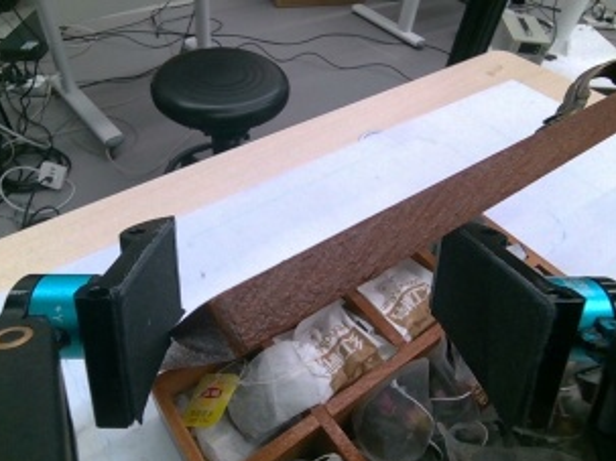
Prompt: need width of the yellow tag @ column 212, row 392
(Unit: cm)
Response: 1.8

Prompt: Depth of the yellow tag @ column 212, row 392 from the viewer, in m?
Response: 0.235

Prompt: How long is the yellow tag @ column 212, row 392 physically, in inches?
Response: 1.2

